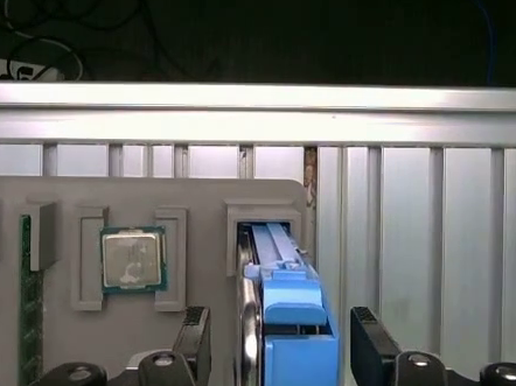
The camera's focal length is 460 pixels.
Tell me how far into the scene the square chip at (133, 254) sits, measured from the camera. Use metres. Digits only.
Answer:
0.259
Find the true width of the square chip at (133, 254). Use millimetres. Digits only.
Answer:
35
